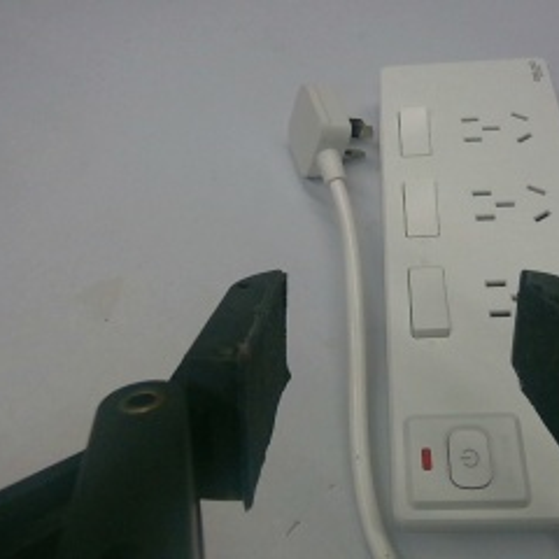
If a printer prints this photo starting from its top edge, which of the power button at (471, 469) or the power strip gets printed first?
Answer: the power strip
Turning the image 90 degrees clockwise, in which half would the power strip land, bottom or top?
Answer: bottom
